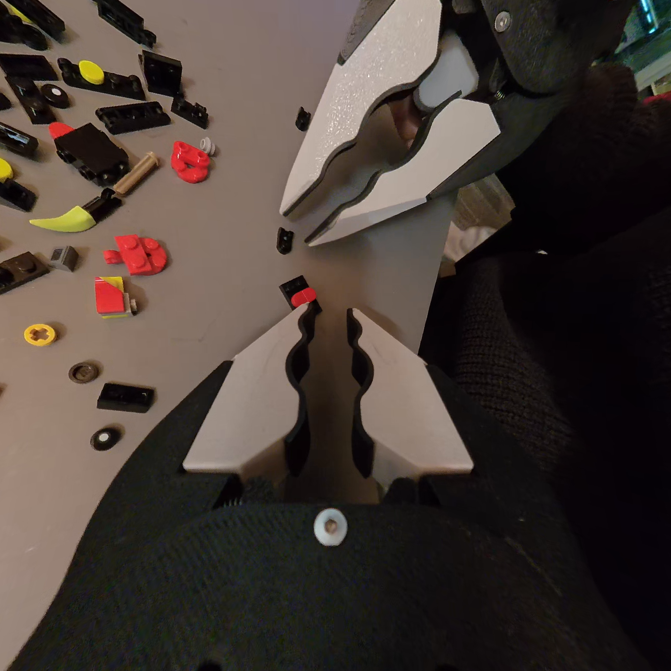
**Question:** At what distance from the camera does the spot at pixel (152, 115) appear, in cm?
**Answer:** 13.1 cm

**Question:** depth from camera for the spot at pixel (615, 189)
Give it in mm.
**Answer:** 237 mm

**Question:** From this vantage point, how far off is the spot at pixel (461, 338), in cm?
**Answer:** 20.0 cm

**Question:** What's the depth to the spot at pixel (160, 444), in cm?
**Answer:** 6.8 cm

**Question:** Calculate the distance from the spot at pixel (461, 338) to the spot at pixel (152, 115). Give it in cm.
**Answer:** 21.5 cm

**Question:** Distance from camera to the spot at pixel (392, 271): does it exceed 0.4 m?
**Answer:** No

